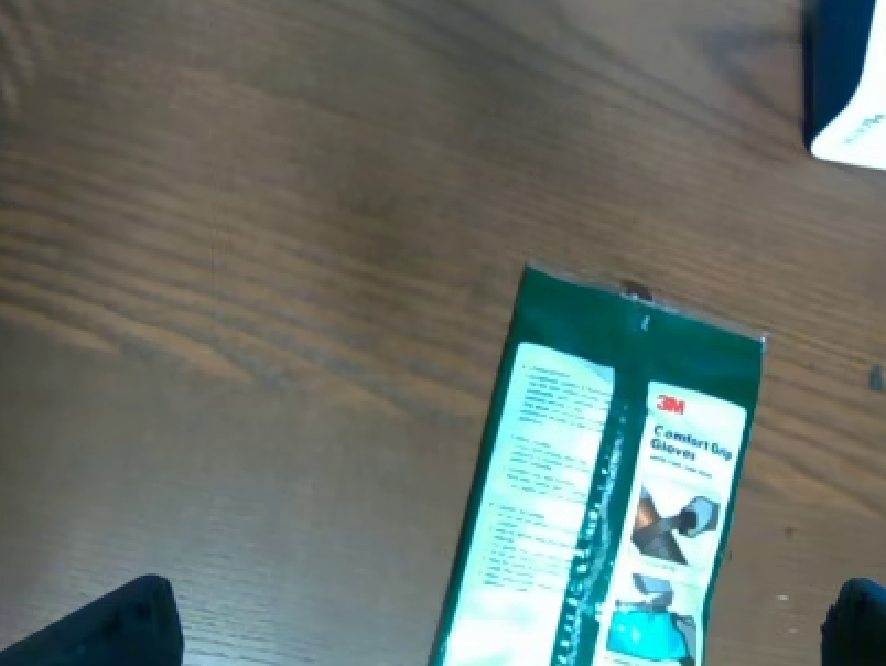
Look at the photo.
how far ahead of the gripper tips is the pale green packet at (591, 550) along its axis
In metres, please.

0.205 metres more.

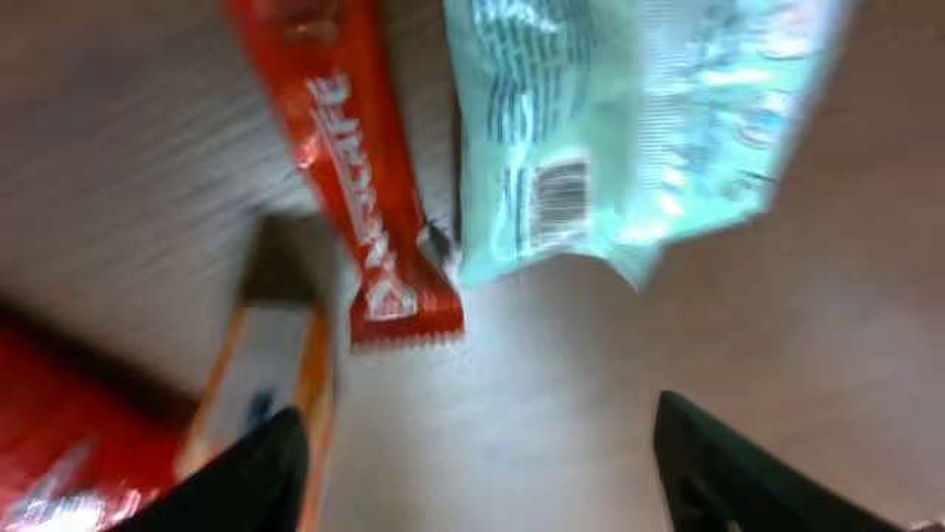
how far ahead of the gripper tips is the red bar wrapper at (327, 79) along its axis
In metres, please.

0.037 metres more.

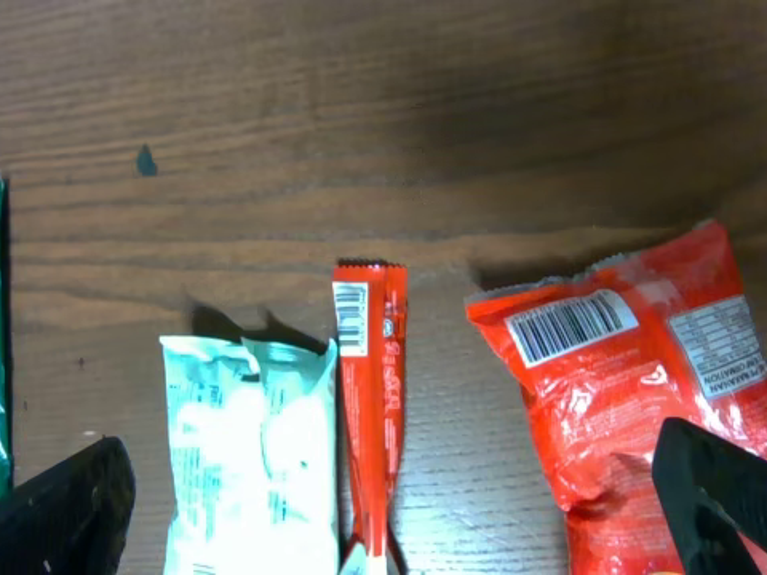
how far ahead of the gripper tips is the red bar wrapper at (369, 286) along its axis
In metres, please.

0.137 metres more.

